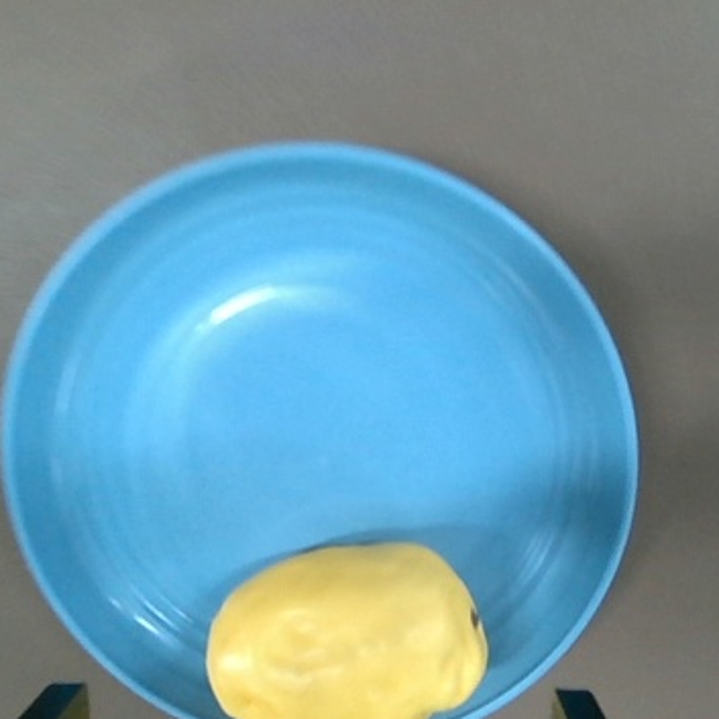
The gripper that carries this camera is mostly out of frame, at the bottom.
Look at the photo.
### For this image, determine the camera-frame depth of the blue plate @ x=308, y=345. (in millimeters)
259 mm

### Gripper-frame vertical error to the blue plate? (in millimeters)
72 mm up

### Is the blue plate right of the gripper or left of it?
left

